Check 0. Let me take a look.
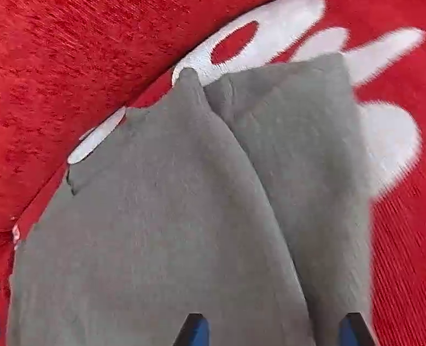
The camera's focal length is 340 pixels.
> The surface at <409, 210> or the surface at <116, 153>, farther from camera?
surface at <116, 153>
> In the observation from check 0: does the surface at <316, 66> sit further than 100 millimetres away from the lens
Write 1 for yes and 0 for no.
1
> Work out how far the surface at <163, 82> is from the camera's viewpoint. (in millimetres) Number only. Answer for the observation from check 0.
290
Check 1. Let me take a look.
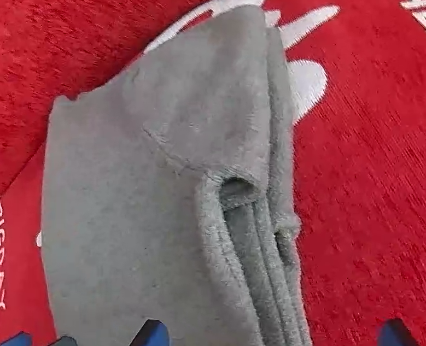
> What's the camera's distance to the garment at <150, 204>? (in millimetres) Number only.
192
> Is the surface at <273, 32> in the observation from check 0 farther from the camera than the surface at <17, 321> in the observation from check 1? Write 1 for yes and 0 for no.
0
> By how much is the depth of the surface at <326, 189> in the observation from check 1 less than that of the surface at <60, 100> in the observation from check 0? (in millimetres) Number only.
121
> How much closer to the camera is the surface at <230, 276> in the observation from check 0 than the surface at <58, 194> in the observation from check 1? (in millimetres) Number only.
88
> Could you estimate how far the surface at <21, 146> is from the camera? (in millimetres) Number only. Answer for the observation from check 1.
399
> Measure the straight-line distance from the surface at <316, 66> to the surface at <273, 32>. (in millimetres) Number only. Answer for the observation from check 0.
67
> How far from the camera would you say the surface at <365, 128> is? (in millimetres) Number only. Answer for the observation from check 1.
174
